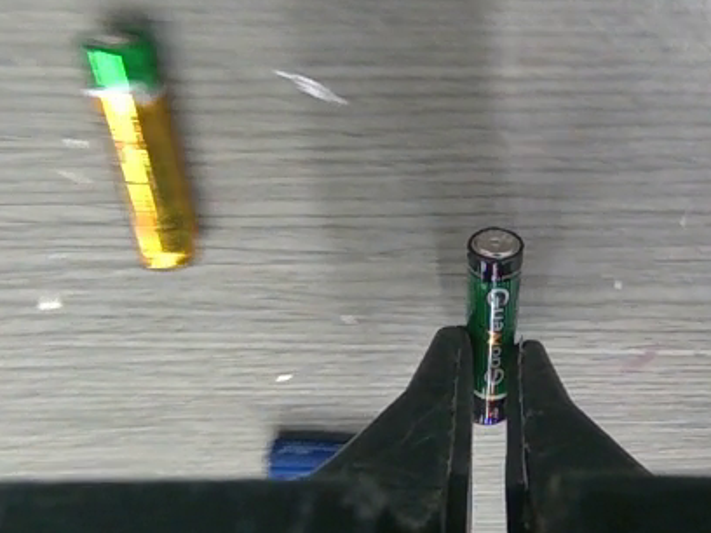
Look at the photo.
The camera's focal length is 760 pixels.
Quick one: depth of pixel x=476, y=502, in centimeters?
roughly 8.7 cm
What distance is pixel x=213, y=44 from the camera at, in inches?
roughly 5.2 in
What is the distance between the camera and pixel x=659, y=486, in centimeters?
roughly 3.2 cm
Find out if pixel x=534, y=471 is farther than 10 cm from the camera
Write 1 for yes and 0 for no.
0
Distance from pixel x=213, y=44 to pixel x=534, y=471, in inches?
roughly 3.5 in
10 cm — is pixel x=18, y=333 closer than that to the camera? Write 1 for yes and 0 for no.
0
